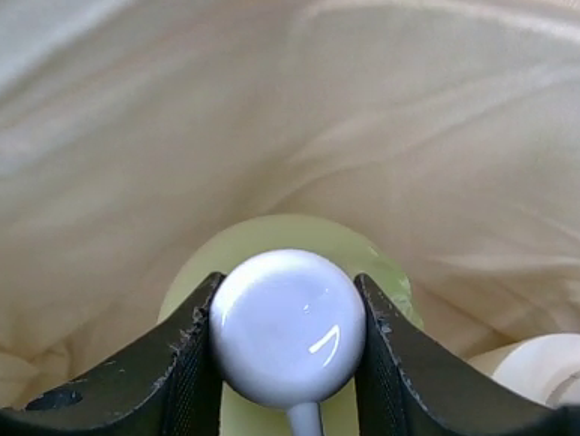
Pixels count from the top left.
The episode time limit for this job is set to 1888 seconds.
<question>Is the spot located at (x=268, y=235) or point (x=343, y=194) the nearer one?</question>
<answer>The spot located at (x=268, y=235) is nearer.</answer>
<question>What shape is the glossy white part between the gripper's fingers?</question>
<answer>Round, like a ball</answer>
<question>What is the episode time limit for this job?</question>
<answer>1888 seconds</answer>
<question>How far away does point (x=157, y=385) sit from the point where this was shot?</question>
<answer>The depth is 8.1 cm.</answer>
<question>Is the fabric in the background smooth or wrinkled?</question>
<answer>Wrinkled</answer>
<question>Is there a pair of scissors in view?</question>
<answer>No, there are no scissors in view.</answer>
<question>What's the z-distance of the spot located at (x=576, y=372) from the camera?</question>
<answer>I'd say 19.7 cm.</answer>
